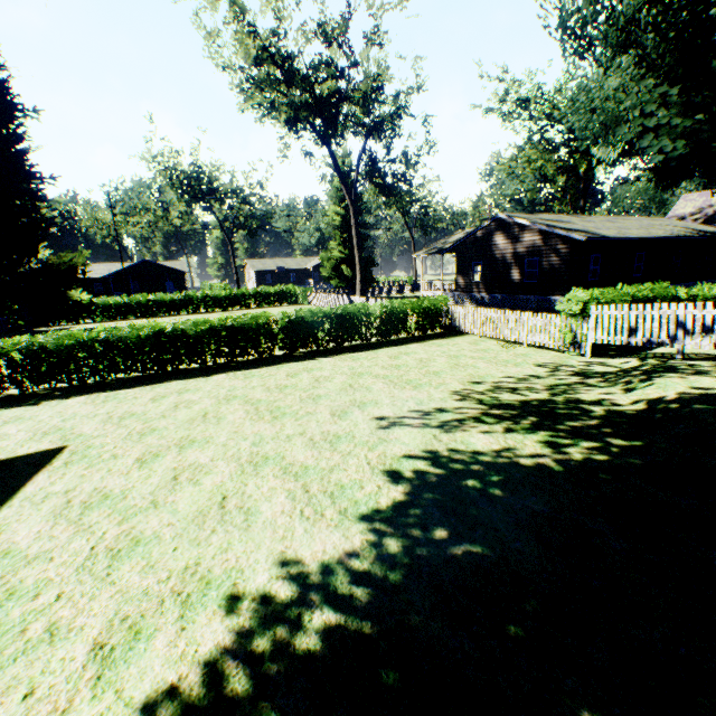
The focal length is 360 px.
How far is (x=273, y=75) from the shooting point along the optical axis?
23875mm

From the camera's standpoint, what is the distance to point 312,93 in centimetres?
2550

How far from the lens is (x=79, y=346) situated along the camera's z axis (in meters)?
11.6

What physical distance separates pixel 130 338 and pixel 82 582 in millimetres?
10488

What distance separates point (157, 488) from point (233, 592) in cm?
283

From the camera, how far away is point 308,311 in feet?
48.7

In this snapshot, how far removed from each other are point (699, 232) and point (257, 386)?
115 feet

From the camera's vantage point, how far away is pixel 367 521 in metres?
4.82

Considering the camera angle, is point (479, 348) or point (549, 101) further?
point (549, 101)

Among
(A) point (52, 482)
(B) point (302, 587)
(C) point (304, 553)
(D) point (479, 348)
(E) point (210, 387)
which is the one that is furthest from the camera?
(D) point (479, 348)

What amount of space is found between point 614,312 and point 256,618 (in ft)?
40.9

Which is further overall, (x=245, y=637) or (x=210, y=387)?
(x=210, y=387)

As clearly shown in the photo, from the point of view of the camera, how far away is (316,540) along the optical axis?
4.53 m

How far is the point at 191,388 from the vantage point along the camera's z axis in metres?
11.1

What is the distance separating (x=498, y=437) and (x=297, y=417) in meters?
4.43

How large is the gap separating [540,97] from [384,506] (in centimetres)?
5061

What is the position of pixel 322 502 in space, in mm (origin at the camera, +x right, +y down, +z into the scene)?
(-519, 2133, 5270)

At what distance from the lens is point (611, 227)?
24516 millimetres

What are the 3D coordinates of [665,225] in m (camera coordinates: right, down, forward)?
(24.73, -10.68, 28.83)

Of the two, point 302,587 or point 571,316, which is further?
point 571,316

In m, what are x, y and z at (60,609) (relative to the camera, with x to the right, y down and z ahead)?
(-3.12, 2.64, 3.76)

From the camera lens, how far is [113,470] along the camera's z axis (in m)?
6.50

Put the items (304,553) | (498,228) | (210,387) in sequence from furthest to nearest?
(498,228) > (210,387) > (304,553)
